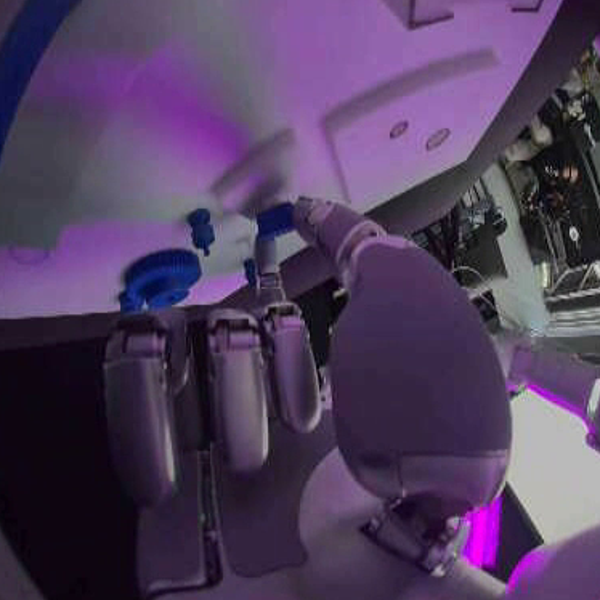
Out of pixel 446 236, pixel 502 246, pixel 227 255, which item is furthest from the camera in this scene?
pixel 502 246

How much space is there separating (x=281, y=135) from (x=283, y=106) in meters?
0.014

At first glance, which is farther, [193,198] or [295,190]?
[295,190]

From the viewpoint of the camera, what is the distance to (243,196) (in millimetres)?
114

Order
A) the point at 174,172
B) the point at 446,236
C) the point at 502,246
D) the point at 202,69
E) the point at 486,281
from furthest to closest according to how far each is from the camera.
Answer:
the point at 502,246
the point at 486,281
the point at 446,236
the point at 174,172
the point at 202,69

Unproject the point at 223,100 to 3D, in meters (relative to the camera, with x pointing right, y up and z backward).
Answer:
(-0.030, 0.060, -0.066)

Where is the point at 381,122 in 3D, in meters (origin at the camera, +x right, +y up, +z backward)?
(0.042, 0.077, -0.095)

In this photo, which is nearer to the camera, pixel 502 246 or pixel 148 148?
pixel 148 148

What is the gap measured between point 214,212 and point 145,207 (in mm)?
44

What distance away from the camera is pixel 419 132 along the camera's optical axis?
0.111 metres

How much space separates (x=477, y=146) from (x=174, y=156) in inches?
11.72

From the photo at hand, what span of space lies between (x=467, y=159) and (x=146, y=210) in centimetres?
33.2

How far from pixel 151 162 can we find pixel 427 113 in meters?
0.147

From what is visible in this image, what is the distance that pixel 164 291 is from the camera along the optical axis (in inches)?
5.65

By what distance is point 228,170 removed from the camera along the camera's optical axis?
0.335 ft

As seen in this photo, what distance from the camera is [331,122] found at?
3.67 inches

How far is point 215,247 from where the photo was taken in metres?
0.170

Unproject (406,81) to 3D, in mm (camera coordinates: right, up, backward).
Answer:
(52, 89, -78)

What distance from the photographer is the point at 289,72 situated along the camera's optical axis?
6.5 cm

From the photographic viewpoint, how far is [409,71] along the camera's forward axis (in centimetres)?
7.4

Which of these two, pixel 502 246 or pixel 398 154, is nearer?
pixel 398 154

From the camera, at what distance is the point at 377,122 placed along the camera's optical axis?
0.095 m
